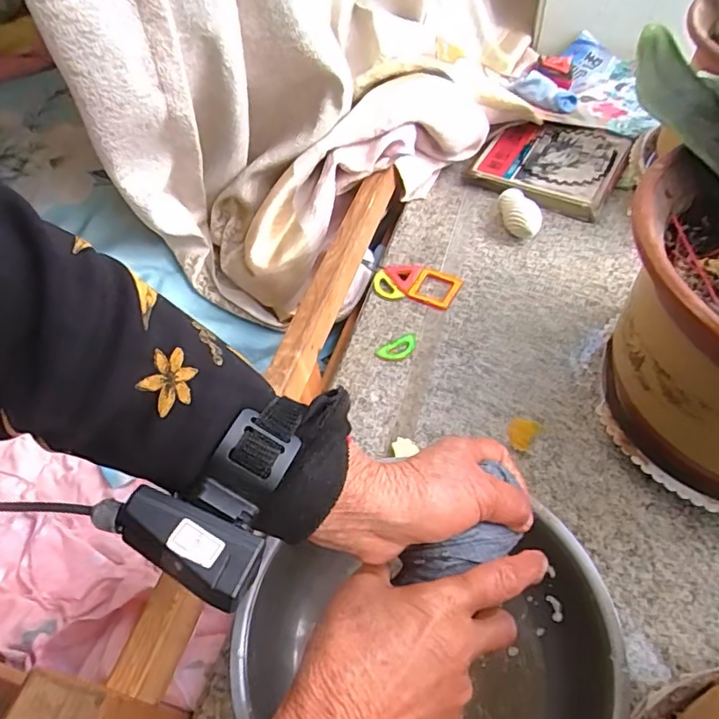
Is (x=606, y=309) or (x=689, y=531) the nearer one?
(x=689, y=531)

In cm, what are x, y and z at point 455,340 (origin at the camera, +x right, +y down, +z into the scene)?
(11.6, -2.3, 65.5)

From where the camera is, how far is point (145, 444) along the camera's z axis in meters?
0.265

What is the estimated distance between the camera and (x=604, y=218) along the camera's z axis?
0.775 metres

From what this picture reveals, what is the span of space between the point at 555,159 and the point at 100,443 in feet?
2.534

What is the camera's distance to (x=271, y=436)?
0.279 metres

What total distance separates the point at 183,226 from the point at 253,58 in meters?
0.246

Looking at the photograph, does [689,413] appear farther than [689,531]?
No

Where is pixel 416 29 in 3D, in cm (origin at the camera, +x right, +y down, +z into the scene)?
(9.1, -53.2, 87.7)

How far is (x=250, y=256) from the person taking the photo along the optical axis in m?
0.669

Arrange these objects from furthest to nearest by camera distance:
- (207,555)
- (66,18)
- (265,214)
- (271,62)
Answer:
(265,214) > (271,62) > (66,18) > (207,555)

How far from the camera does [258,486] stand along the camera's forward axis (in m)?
0.275

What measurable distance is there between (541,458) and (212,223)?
0.531m

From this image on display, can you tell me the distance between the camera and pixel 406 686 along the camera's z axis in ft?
0.877

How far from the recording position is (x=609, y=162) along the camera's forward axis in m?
0.806

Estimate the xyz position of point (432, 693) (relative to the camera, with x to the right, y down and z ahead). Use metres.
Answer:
(0.037, 0.167, 0.271)

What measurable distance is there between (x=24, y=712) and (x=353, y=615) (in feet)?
0.682

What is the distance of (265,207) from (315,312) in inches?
7.07

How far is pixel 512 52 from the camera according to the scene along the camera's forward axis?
3.291ft

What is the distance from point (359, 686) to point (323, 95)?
572 millimetres

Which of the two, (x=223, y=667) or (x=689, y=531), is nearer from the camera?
(x=223, y=667)

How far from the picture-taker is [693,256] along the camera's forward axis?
1.494 feet

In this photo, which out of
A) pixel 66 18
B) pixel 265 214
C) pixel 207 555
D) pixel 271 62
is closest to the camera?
pixel 207 555
